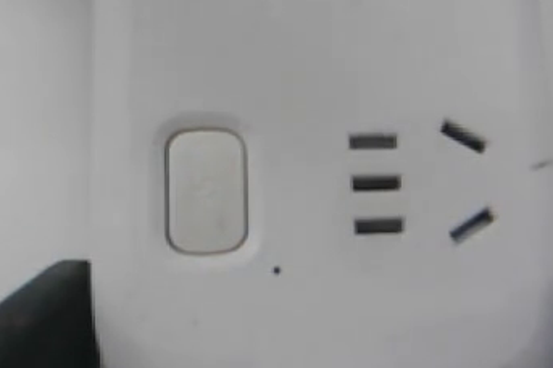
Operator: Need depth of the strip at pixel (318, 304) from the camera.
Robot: ~10.9 centimeters
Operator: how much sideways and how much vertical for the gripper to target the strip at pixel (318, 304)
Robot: 0.3 centimeters left, 1.2 centimeters up
